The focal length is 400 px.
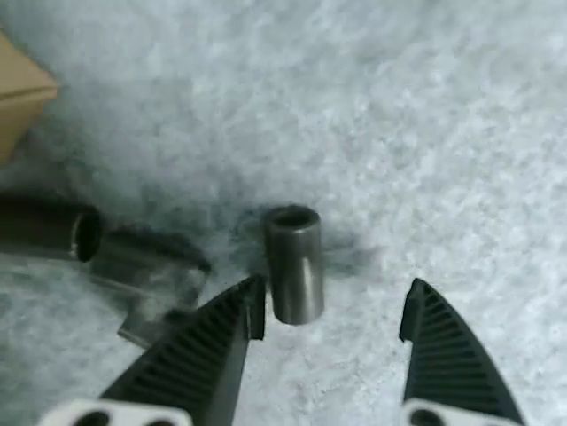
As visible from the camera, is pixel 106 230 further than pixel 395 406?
No

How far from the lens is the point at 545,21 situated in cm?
10.4

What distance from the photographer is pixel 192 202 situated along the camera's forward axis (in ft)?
0.422

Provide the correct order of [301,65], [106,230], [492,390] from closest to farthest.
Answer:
[492,390] → [301,65] → [106,230]

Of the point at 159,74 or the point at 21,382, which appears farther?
the point at 21,382

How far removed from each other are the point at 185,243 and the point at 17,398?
112mm

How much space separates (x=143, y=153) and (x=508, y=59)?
0.353 feet

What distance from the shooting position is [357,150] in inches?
4.71

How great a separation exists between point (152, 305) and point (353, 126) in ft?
0.277

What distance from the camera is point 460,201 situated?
125 mm

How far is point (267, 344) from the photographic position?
0.152 m

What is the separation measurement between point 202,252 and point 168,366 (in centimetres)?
5.4

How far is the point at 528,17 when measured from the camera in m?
0.104

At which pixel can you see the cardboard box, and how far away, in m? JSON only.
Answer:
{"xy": [22, 98], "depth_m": 0.104}

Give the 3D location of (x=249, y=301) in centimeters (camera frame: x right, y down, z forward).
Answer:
(-1.3, 2.5, 11.2)

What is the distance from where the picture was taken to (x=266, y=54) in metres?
0.110

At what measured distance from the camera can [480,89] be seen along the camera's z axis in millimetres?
111

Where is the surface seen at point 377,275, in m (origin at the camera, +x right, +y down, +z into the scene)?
(0.028, 0.021, 0.137)
